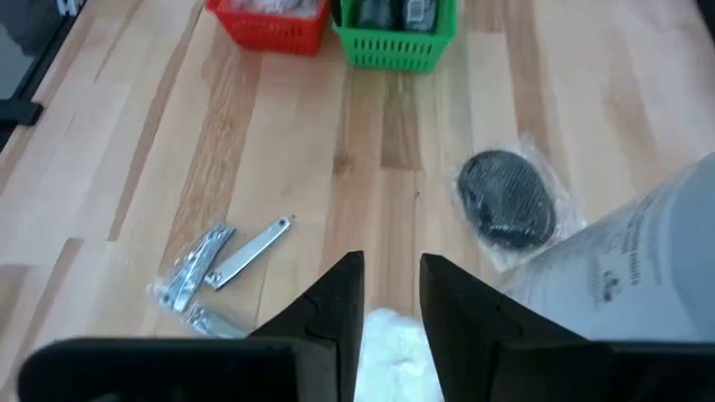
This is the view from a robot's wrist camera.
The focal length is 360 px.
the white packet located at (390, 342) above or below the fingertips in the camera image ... below
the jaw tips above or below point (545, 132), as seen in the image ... below
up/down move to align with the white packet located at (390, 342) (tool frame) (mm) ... 125 down
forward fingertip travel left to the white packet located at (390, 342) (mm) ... 107
